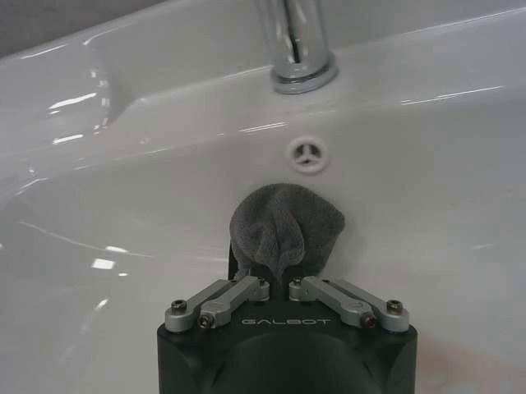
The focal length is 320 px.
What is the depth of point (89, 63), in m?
0.29
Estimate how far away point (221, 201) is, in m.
0.25
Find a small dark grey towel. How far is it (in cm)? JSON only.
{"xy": [283, 226], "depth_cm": 19.3}
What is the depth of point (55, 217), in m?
0.26
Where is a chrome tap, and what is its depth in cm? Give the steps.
Position in the image: (304, 61)
Edges: (268, 48), (325, 36)
Apparent size = sqrt((325 - 268)^2 + (48 - 36)^2) = 58 px
Real size: about 3.9 cm
Distance = focal length * real size / apparent size = 320 * 3.9 / 58 = 21.5 cm
